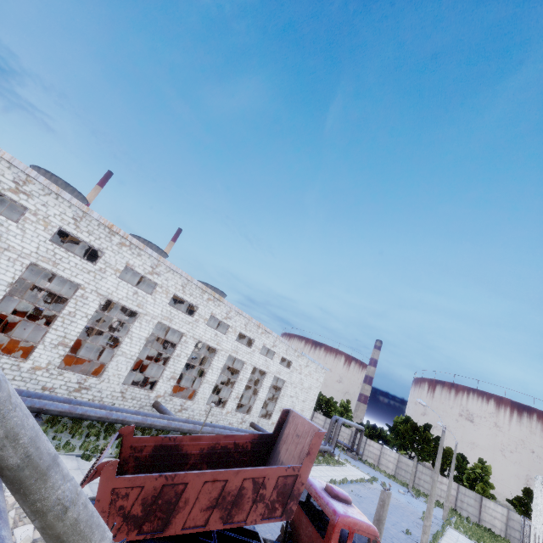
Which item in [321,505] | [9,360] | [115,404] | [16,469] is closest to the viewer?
[16,469]

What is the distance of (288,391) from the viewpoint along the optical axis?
121 feet

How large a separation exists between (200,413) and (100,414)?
12508mm

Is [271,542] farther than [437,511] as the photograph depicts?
No

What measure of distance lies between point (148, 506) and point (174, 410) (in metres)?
18.2

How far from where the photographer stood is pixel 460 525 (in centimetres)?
3347

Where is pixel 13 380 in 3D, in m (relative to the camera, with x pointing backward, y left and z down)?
(-15.58, 14.82, 6.26)

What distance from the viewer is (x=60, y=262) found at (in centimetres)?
1669

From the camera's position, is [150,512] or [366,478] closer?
[150,512]

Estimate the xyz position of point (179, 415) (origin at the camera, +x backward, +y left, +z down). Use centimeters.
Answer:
(-2420, 821, 1282)

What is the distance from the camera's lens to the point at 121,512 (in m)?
7.12

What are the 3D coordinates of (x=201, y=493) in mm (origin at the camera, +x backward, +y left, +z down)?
(-7766, 2002, 6346)

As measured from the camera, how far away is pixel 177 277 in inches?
896

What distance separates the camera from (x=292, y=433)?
35.5 ft

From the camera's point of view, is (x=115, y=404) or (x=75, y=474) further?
(x=115, y=404)

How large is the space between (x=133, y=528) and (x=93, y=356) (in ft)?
58.9

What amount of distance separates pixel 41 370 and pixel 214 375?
13.9 m

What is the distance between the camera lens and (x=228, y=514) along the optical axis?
7867 millimetres

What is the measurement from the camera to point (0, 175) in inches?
567

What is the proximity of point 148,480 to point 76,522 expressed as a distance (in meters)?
6.40

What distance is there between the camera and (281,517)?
825 cm

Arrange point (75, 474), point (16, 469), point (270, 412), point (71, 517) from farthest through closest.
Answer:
1. point (270, 412)
2. point (75, 474)
3. point (71, 517)
4. point (16, 469)

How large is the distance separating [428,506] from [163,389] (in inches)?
909
